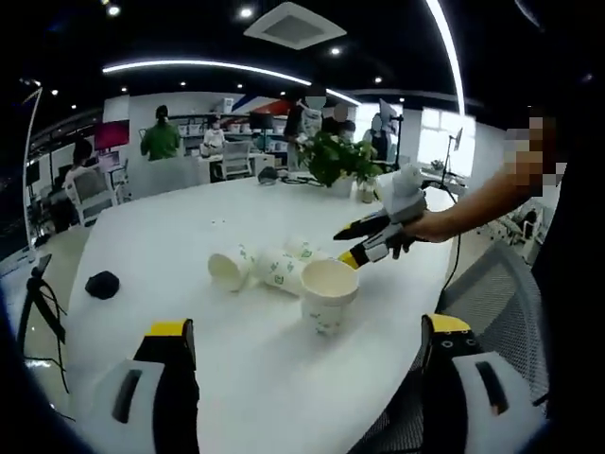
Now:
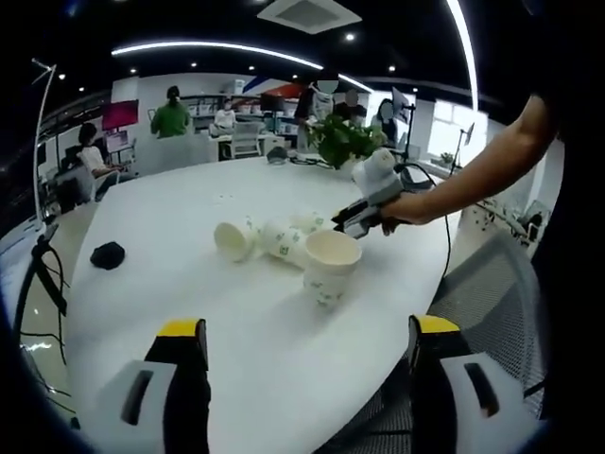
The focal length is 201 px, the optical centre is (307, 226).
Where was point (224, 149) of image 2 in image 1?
[215, 169]
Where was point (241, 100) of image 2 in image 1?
[230, 119]
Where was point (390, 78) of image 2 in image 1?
[377, 90]
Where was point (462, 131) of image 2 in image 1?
[451, 137]
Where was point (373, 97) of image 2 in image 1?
[361, 110]
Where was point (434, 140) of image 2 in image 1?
[423, 149]
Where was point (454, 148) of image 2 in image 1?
[444, 155]
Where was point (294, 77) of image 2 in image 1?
[282, 93]
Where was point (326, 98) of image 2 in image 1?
[315, 115]
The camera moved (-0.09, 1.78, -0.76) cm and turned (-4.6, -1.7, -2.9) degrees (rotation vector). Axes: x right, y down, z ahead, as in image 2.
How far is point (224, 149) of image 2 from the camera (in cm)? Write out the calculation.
Same point in image 1: (215, 169)
Lens distortion: too large to triangulate
Depth by eye ≈ 272.3 cm
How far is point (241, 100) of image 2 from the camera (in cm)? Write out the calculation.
Same point in image 1: (230, 119)
Lens distortion: too large to triangulate
Depth by eye ≈ 459.9 cm
